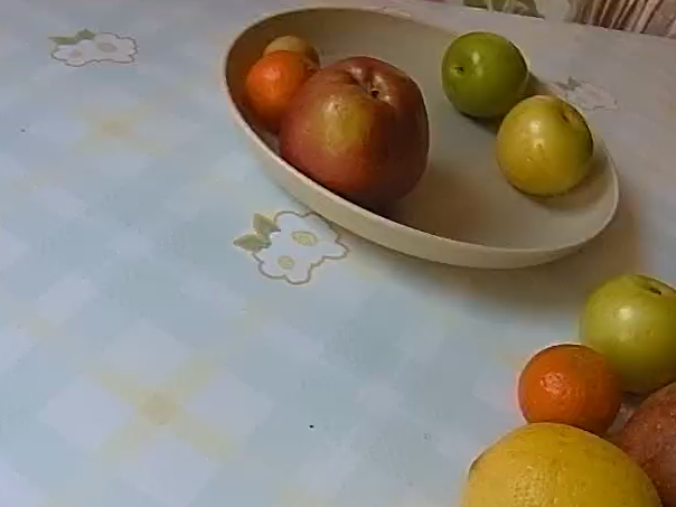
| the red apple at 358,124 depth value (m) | 0.302 |
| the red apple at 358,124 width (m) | 0.058 |
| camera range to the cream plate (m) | 0.362 |
